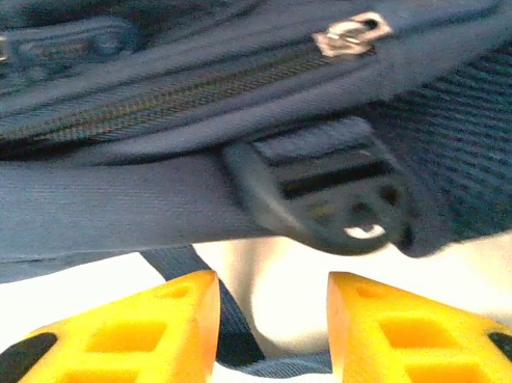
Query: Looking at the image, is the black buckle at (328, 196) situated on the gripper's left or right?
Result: With respect to the fingers, the black buckle at (328, 196) is located on the right.
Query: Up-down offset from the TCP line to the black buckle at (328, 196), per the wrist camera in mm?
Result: For the arm to point straight at the black buckle at (328, 196), its up/down shift in the gripper's own frame is 30 millimeters up.
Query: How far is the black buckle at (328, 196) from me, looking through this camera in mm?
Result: Judging by eye, the black buckle at (328, 196) is 76 millimeters from the camera.
